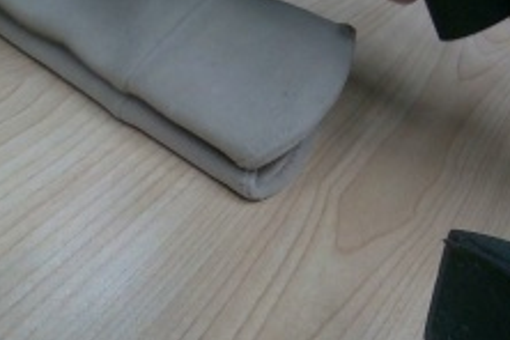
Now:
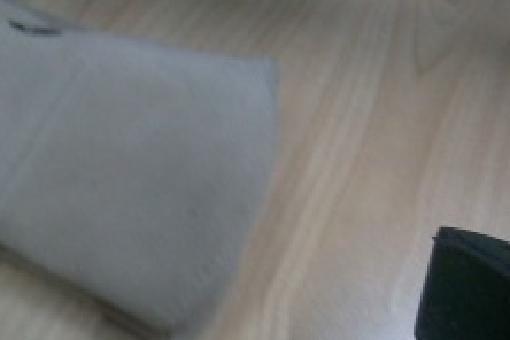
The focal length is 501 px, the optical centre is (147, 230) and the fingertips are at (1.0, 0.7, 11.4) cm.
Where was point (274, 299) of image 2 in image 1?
[328, 188]
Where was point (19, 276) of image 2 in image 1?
[135, 135]
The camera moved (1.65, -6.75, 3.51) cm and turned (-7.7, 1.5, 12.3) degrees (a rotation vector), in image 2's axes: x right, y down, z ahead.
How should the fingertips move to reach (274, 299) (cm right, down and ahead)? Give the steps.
Match in image 1: (328, 188)
Lens distortion: small
Corrected for the turn = (328, 188) rotated by (7.7, -1.5, -12.3) degrees = (297, 83)
Parallax in y = 83 - 299 = -216 px
Pixels from centre = 83 - 230 = -147 px
Depth = (focal length · move down - pixels from centre · move ahead) / parallax = (501 · (-6.75) - (-147) · 3.51) / (-216) = (-3381.75 - (-515.97)) / (-216) = -2865.78 / (-216) = 13.3 cm
Right of the camera = (x - centre x) · depth / focal length = (274 - 147) · 13.3 / 501 = 3.4 cm
Down from the camera = (y - centre y) · depth / focal length = (299 - 230) · 13.3 / 501 = 1.8 cm
From the fingertips = (right, down, depth) - fingertips = (3.4, 1.8, 13.3) - (1.0, 0.7, 11.4) = (2.4, 1.1, 1.9) cm
Between the fingers? maybe
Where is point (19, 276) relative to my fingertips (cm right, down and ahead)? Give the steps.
Match in image 1: (135, 135)
Lens distortion: small
Corrected for the turn = (135, 135) rotated by (7.7, -1.5, -12.3) degrees = (93, 70)
Parallax in y = 70 - 276 = -206 px
Pixels from centre = 70 - 230 = -160 px
Depth = (focal length · move down - pixels from centre · move ahead) / parallax = (501 · (-6.75) - (-160) · 3.51) / (-206) = (-3381.75 - (-561.6)) / (-206) = -2820.15 / (-206) = 13.7 cm
Right of the camera = (x - centre x) · depth / focal length = (19 - 147) · 13.7 / 501 = -3.5 cm
Down from the camera = (y - centre y) · depth / focal length = (276 - 230) · 13.7 / 501 = 1.3 cm
From the fingertips = (right, down, depth) - fingertips = (-3.5, 1.3, 13.7) - (1.0, 0.7, 11.4) = (-4.5, 0.6, 2.3) cm
Between the fingers? no
